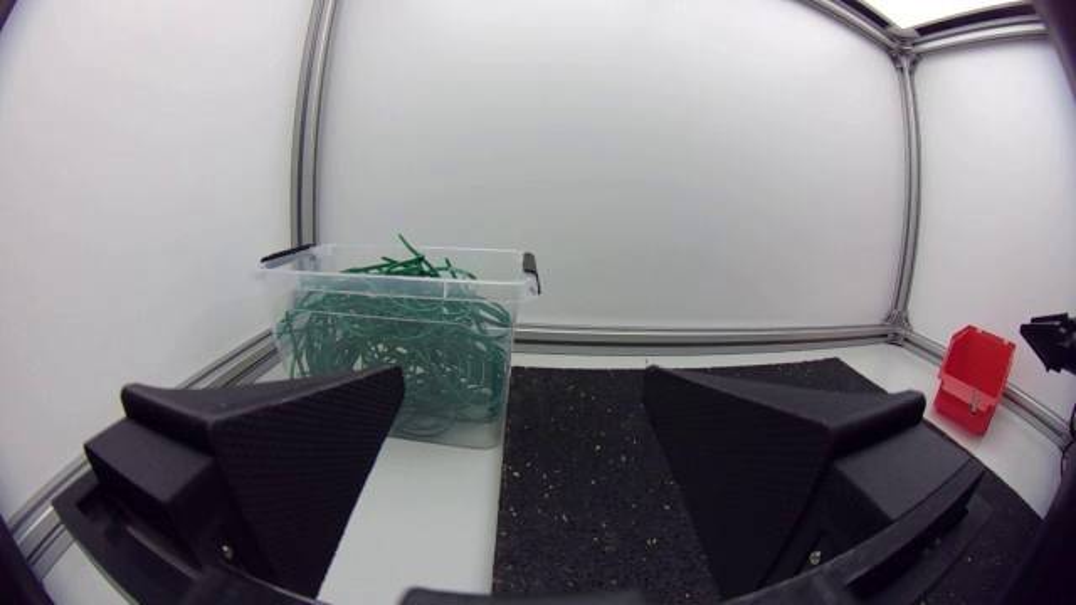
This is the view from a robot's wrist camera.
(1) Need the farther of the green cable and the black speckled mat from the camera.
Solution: The green cable
